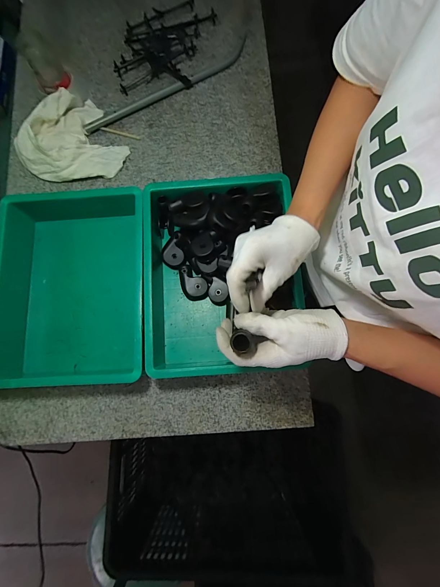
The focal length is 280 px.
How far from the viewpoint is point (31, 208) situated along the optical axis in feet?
1.74

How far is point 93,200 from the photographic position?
20.18 inches

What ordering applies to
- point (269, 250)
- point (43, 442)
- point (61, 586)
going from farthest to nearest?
point (61, 586) > point (43, 442) > point (269, 250)

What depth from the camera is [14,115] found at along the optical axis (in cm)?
63.3

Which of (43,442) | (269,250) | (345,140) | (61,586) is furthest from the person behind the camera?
(61,586)

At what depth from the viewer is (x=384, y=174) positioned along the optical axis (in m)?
0.23

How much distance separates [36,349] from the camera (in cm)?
52.4

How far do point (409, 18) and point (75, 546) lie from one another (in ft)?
5.29

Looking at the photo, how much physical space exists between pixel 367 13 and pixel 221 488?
1.00 meters

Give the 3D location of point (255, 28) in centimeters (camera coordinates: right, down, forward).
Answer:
(8.2, -61.3, 64.7)

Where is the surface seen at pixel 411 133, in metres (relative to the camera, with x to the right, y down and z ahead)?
(0.138, -0.115, 0.201)

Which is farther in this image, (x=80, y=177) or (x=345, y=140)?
(x=80, y=177)

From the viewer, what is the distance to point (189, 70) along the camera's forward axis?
619 millimetres

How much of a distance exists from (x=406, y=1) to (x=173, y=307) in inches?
18.53

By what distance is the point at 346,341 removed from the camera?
0.28 m

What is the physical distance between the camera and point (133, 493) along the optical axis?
0.71 m

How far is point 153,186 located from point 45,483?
119.3 centimetres

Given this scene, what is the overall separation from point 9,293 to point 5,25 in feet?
2.28

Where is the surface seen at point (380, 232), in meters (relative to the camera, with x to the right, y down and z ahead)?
(0.139, -0.053, 0.242)

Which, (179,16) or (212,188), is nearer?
(212,188)

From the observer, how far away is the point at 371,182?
9.42 inches

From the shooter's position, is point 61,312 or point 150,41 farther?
point 150,41

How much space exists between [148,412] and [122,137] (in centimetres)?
57.0
